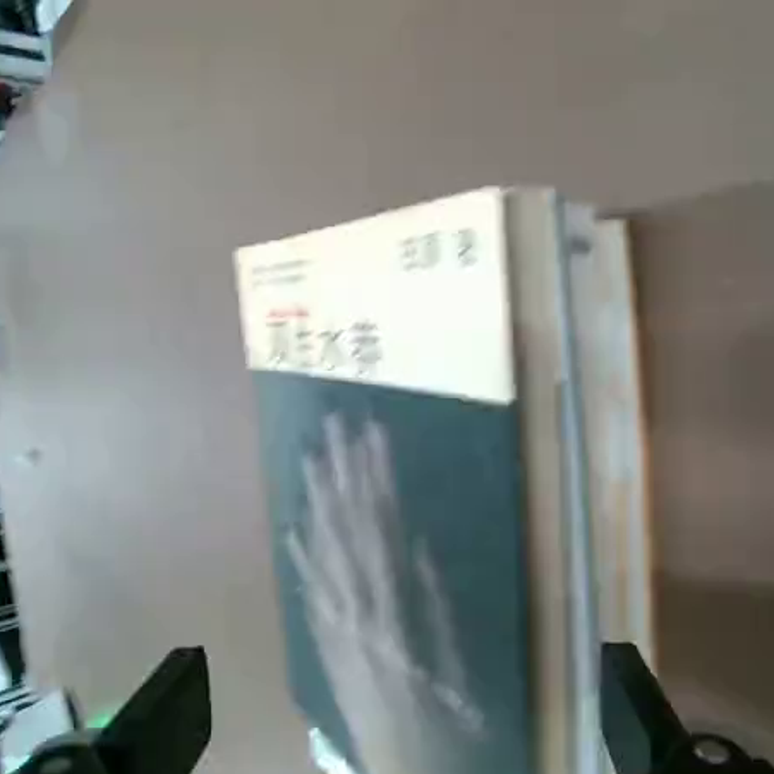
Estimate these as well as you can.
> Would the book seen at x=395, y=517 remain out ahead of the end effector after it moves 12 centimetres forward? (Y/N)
N
